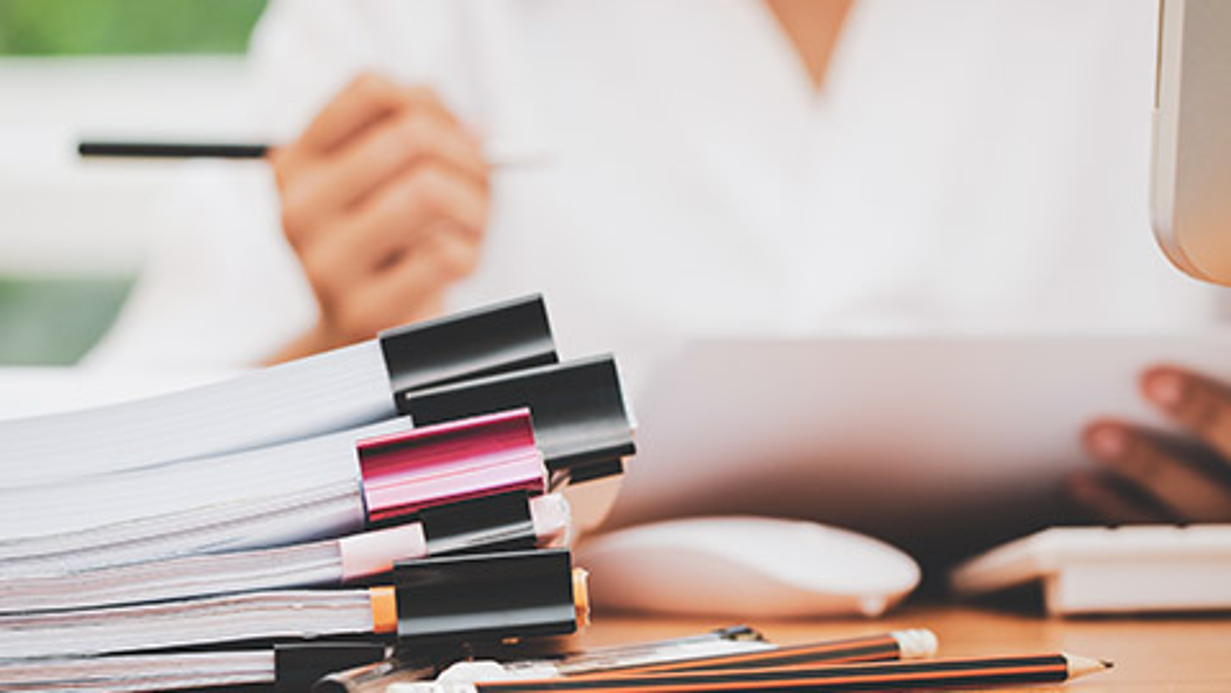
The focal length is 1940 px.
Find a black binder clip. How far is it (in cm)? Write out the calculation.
Pixel: (555, 409)
Endpoints: (401, 393), (632, 427)
Span in pixels = sqrt((632 - 401)**2 + (427 - 393)**2) = 233 px
Real span ~ 4.8 cm
Depth = focal length * real span / span in pixels = 1940 * 4.8 / 233 = 40.0 cm
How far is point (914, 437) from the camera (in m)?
0.50
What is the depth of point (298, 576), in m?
0.39
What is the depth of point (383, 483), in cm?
39.3
